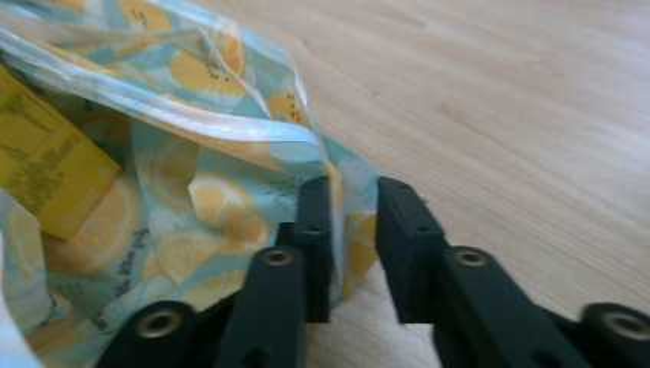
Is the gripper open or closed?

Partly open, around the bag's edge.

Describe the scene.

A black two-jaw gripper is positioned around the edge of a soft, citrus-patterned bag with a pale trim. A yellow item with printed text is inside the bag. The bag rests on a light surface with a wood grain.

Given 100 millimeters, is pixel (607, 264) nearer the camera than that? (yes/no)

No

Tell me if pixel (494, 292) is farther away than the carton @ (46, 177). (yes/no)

No

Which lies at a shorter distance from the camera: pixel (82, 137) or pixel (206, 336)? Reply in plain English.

Out of pixel (82, 137) and pixel (206, 336), closest to the camera is pixel (206, 336).

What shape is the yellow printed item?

The visible part looks boxy, with straight edges and a corner.

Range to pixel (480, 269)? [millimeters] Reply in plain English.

Pixel (480, 269) has a depth from the camera of 65 millimeters.

